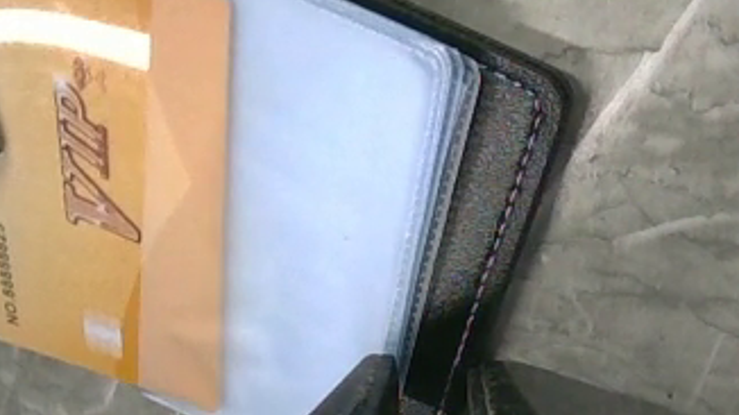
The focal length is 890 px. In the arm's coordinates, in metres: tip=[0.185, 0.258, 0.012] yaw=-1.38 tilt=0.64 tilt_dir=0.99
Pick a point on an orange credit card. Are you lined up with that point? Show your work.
Orange credit card: pixel (89, 184)
Where the gripper would land, going straight down: (449, 368)
Offset right in the picture ≈ -0.067 m
Offset up in the picture ≈ 0.024 m
Picture right, in the arm's axes = (cos(yaw), sin(yaw)) = (cos(-1.38), sin(-1.38)) = (0.190, -0.982)
Picture up, in the arm's axes = (-sin(yaw), cos(yaw)) = (0.982, 0.190)
Move = offset right × picture right + offset up × picture up = -0.067 × (0.190, -0.982) + 0.024 × (0.982, 0.190) = (0.011, 0.070) m
Goal = tip + move = (0.185, 0.258) + (0.011, 0.070) = (0.196, 0.328) m
Distance to move = √(0.011² + 0.070²) = 0.071 m
Lined up (within 0.02 m)? 0.071 ≥ 0.02, so no
